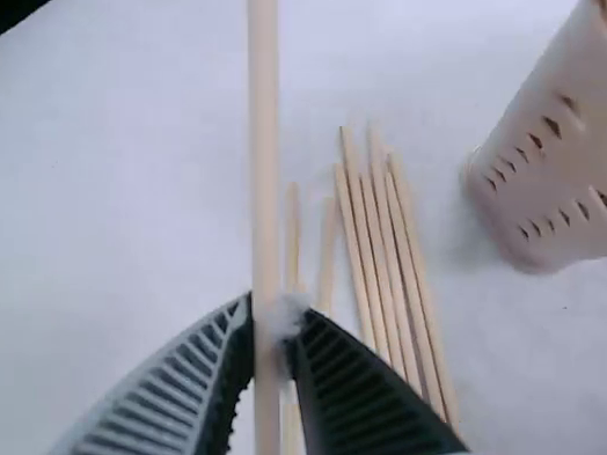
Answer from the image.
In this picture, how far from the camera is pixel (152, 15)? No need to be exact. ~309 mm
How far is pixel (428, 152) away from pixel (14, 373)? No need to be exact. ~252 mm
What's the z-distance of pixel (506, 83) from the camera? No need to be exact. ~277 mm
